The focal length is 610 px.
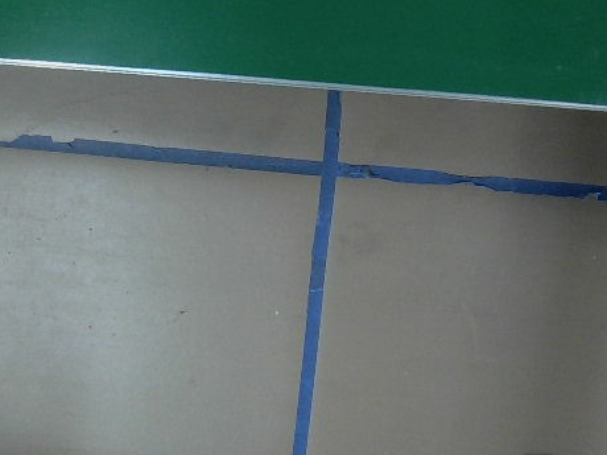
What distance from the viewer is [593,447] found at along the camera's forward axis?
0.44 meters

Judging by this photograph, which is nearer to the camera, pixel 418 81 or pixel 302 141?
pixel 418 81

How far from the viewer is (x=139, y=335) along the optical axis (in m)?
0.44

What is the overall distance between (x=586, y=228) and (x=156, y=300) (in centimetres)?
30.2

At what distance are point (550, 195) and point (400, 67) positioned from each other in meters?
0.15

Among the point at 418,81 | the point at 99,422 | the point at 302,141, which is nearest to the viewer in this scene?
the point at 418,81

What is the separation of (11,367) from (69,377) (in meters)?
0.04

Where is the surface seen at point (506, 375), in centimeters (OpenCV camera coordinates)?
(14.4, 10.6, 43.8)

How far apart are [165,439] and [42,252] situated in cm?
16.3

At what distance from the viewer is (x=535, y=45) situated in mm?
339

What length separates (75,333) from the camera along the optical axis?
17.21 inches

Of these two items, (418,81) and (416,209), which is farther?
(416,209)

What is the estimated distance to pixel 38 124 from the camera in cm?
41.8

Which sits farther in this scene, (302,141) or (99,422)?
(99,422)

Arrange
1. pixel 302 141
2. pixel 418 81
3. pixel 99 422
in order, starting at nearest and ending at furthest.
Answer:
1. pixel 418 81
2. pixel 302 141
3. pixel 99 422

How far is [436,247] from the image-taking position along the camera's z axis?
42.6 cm

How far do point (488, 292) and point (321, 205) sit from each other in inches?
5.20

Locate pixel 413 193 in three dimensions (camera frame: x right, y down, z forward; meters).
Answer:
(0.075, -0.023, 0.422)

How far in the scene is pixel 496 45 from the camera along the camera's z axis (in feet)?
1.11

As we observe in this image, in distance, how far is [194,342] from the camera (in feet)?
1.44

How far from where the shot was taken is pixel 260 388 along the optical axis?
0.44 meters

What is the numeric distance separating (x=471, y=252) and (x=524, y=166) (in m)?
0.07

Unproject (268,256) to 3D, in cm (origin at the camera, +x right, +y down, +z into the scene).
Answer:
(-2.5, 2.0, 42.8)
